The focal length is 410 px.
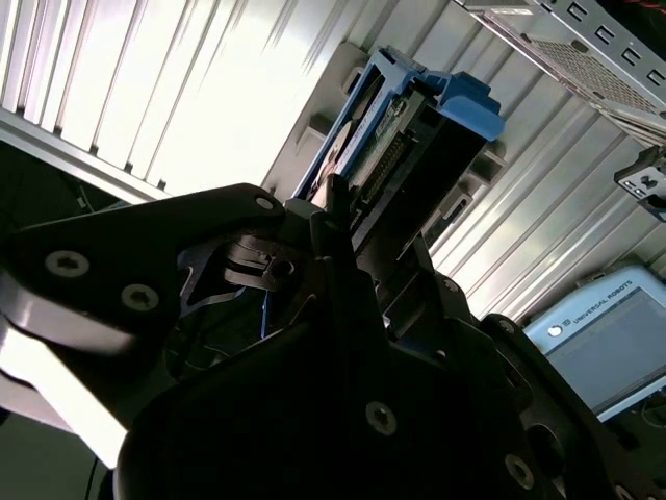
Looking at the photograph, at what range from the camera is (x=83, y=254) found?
0.072 m

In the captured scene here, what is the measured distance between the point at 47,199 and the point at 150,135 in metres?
1.192

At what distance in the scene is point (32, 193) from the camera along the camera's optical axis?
1.354 meters

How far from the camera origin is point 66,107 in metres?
0.429

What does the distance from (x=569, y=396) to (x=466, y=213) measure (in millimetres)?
400

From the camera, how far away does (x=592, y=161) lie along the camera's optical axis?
0.449 metres

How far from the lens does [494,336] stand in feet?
0.394

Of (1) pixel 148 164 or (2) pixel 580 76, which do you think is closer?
(2) pixel 580 76

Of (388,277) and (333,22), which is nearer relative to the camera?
(388,277)

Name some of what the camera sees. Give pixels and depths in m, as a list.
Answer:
- screen [608,345]: 0.540 m

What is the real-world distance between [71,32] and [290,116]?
224 mm

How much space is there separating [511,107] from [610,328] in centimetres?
32.1

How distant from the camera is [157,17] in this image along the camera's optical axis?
386mm

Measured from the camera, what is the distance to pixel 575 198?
470 millimetres

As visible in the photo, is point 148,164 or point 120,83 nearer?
point 120,83

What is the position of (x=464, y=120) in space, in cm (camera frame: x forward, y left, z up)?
(11.3, -3.7, 3.5)

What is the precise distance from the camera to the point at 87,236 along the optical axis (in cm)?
7.6

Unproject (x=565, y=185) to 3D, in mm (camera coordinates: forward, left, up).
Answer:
(464, -265, 70)
